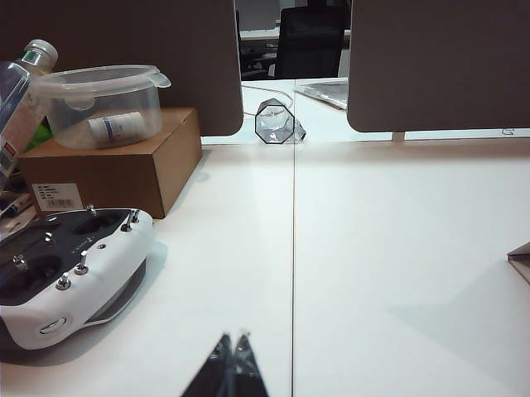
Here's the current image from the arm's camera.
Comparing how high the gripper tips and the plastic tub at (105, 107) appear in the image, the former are lower.
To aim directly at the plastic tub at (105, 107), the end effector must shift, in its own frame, down.
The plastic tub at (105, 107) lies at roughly 46.1 centimeters from the camera.
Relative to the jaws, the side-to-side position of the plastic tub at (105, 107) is 19.8 centimeters left.
